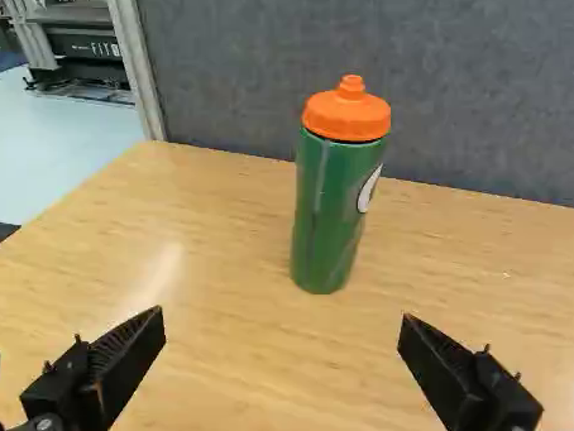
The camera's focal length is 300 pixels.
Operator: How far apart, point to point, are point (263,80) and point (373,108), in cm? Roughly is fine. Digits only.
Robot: 36
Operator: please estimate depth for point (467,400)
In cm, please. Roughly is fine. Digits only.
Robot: 11
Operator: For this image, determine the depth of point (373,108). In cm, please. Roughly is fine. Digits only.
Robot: 24
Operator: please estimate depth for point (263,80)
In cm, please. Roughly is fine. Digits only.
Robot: 54
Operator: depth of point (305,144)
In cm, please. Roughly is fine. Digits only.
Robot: 25
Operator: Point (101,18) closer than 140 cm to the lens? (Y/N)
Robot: N
